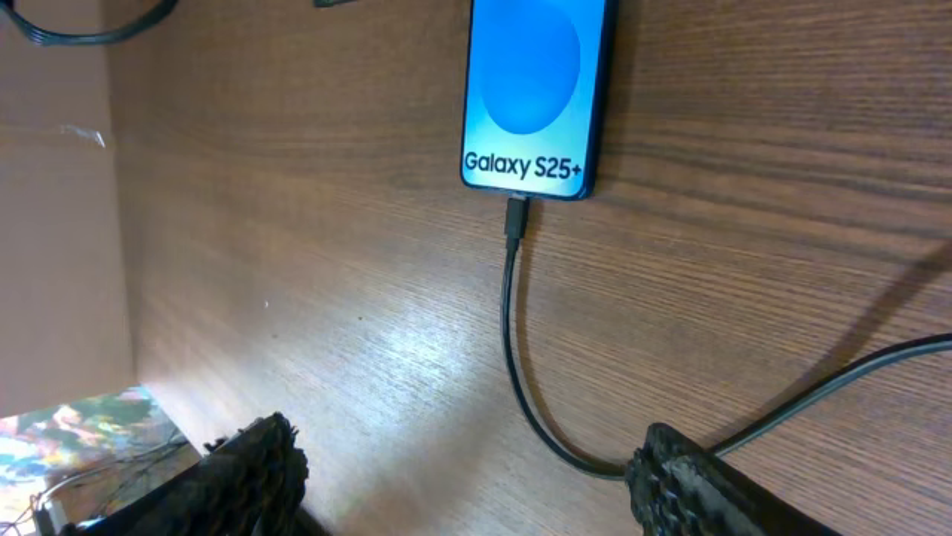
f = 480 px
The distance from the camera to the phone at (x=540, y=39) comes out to twenty-one centimetres.
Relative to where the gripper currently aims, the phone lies three centimetres right and seven centimetres up.
